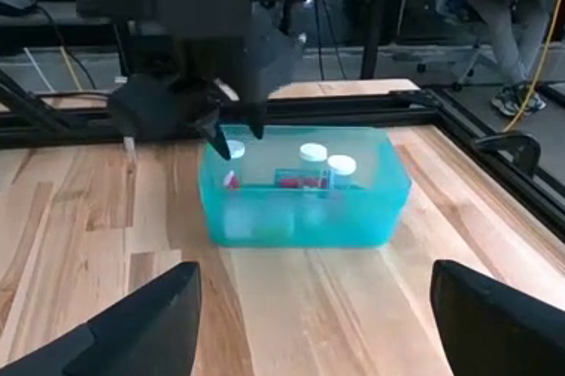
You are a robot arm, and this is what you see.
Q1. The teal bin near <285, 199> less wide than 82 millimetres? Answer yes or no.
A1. no

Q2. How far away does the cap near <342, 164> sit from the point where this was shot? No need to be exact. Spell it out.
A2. four hundred thirty-eight millimetres

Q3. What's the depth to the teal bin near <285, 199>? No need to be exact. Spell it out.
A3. four hundred six millimetres

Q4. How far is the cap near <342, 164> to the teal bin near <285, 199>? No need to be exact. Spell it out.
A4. sixty-nine millimetres

